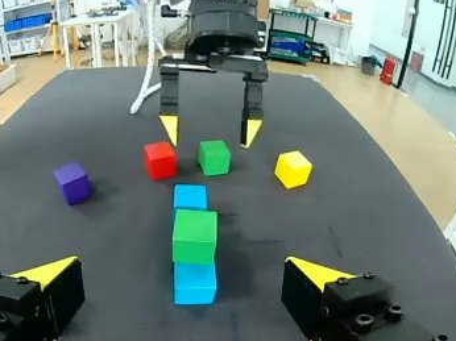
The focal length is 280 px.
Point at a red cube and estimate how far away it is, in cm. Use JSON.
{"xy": [160, 154], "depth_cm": 31.5}
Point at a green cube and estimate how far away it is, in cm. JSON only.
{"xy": [194, 229], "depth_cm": 19.0}
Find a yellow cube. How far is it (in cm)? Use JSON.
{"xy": [294, 167], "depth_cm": 30.6}
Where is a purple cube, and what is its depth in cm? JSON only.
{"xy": [71, 177], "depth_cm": 27.3}
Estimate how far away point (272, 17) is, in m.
3.672
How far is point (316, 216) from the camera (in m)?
0.283
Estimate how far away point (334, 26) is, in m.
3.742
